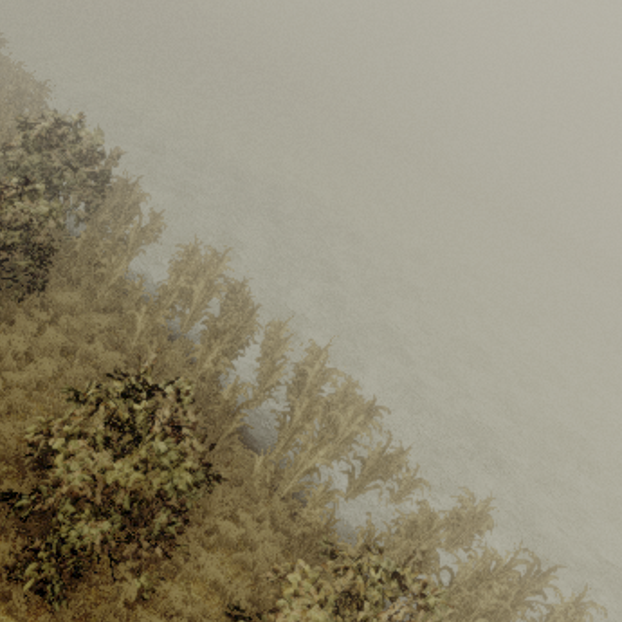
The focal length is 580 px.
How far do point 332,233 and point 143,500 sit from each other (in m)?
24.4

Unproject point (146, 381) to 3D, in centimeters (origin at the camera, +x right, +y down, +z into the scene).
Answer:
(-244, 104, 820)

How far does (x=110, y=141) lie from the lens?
26.2 meters

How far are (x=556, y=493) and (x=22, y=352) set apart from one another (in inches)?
611

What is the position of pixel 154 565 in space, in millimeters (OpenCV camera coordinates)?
(-2464, 3971, 8601)

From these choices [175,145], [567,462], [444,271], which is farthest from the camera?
[444,271]

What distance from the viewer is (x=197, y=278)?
51.2 feet

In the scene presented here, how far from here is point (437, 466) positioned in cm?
1598

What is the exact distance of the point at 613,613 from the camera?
14384 mm

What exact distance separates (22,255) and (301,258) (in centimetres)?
1361

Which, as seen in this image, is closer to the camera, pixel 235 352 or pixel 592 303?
pixel 235 352

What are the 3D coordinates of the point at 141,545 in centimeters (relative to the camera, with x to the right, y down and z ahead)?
(-234, 322, 756)

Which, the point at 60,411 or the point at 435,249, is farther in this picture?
the point at 435,249

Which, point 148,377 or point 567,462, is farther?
point 567,462

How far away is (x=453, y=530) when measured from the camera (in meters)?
12.9

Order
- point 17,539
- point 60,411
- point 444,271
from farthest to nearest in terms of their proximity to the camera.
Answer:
point 444,271 > point 60,411 > point 17,539

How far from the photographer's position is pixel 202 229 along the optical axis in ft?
73.2

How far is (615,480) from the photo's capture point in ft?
69.8
